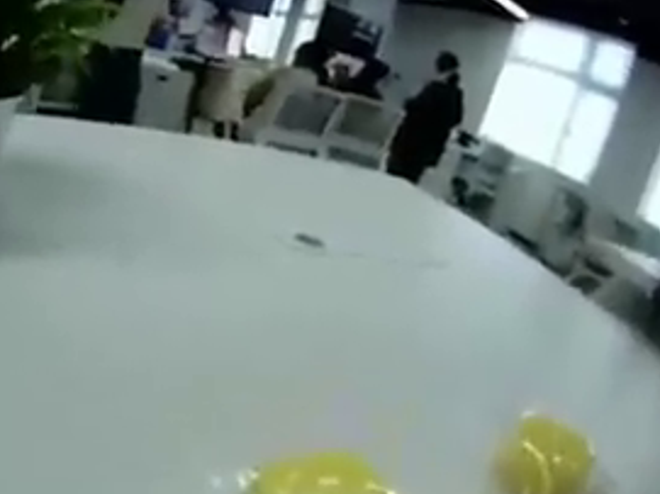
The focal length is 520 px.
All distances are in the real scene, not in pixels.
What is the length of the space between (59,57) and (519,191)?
4.82m

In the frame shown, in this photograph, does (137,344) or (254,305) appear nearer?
(137,344)

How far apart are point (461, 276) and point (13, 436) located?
2.292 ft

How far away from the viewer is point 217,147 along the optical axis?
1089mm

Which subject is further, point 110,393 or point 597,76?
point 597,76

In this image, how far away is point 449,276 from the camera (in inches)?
31.19

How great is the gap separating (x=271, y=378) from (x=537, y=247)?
4.84 metres

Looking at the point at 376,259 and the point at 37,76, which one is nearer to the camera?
the point at 37,76

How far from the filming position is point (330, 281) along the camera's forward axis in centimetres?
61.3

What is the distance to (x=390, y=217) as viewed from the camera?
101.1 centimetres

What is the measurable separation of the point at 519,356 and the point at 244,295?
34.8 cm

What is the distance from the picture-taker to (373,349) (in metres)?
0.49

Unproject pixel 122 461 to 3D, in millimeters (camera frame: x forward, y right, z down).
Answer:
(259, -116, 122)

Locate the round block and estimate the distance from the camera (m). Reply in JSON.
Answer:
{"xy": [546, 461], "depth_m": 0.344}

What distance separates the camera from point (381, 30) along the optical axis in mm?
3709

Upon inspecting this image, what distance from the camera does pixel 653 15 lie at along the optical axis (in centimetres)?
363.5

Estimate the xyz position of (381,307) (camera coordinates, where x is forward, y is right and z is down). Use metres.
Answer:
(0.589, 0.059, 0.069)

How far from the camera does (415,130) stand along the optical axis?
3.65 meters
